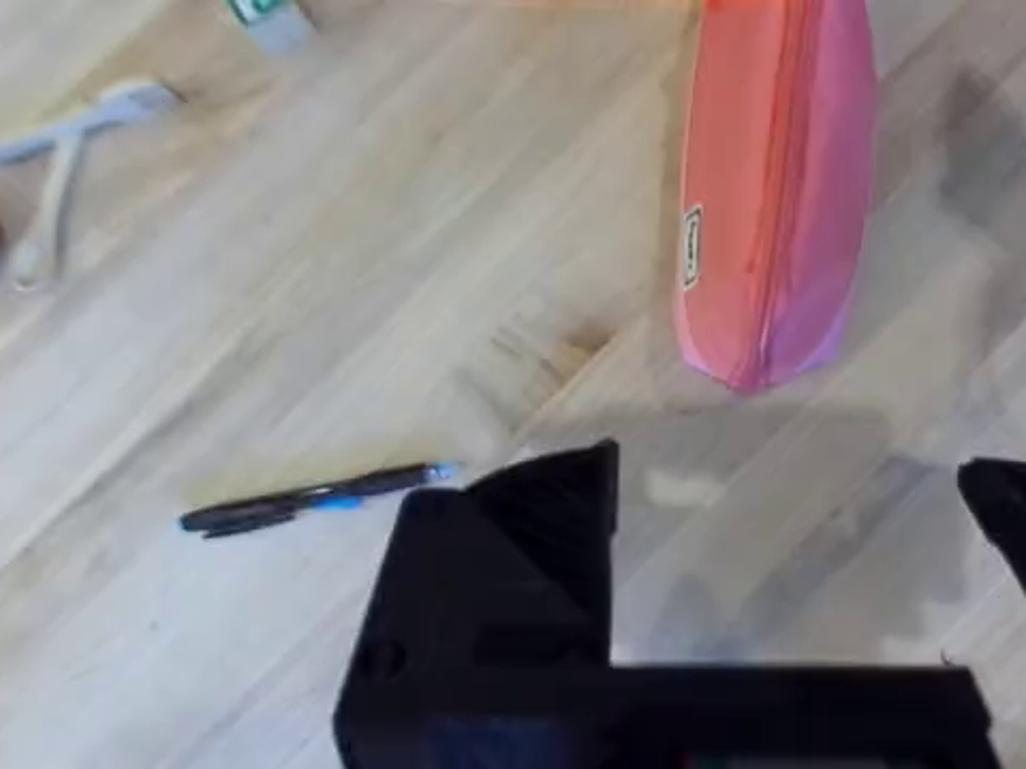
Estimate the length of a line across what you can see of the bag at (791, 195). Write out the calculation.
Actual span ~ 7.7 cm
Endpoints: (684, 189), (868, 200)
Span in pixels = sqrt((868 - 684)**2 + (200 - 189)**2) = 184 px
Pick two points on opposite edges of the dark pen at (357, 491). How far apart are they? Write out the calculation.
Actual span ~ 14.5 cm
Endpoints: (182, 529), (456, 471)
Span in pixels = sqrt((456 - 182)**2 + (529 - 471)**2) = 280 px
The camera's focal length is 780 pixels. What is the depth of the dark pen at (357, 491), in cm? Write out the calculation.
Distance from the camera = focal length * actual span / span in pixels = 780 * 14.5 / 280 = 40.4 cm
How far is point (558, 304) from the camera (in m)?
0.390
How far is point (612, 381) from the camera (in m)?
0.385
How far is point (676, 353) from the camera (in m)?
0.384
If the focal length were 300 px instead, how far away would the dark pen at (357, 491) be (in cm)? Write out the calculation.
Distance from the camera = focal length * actual span / span in pixels = 300 * 14.5 / 280 = 15.5 cm
